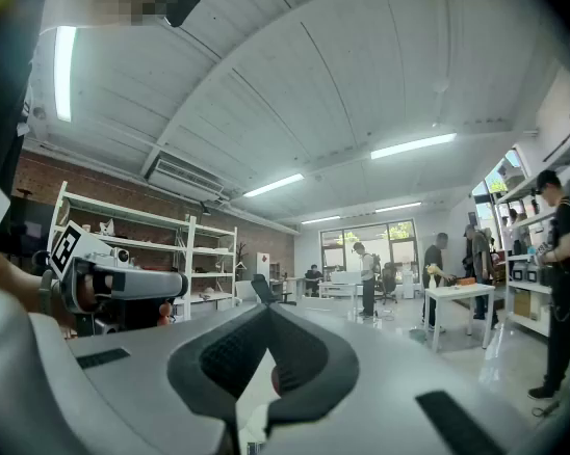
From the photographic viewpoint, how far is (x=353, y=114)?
1584 millimetres

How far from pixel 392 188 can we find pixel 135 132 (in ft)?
16.038

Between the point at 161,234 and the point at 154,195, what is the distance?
75.4cm

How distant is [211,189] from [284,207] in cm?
224.4

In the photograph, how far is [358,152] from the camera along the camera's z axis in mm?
2101

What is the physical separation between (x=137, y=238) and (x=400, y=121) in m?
4.309

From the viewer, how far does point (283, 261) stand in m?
5.586

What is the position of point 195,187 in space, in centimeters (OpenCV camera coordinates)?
(-161.5, -73.5, 252.8)

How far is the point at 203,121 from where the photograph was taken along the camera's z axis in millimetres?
1550

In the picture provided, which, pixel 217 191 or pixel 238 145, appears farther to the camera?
pixel 217 191

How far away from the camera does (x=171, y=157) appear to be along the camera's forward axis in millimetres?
2022

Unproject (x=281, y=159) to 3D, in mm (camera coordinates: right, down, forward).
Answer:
(-48, -1114, 2452)

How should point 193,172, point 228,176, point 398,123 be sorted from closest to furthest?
point 398,123, point 193,172, point 228,176

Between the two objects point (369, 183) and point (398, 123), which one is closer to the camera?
point (398, 123)

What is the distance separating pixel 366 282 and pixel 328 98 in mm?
3292

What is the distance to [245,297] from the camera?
307.3 cm

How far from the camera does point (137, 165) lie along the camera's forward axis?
1979 millimetres

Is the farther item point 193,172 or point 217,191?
point 217,191

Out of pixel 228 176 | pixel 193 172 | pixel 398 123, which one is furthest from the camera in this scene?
pixel 228 176

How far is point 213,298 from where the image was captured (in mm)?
2479

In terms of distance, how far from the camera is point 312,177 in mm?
2988

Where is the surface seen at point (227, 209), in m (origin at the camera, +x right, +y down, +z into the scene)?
(-1.369, -0.439, 3.565)

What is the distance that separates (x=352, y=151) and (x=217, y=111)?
1.903m
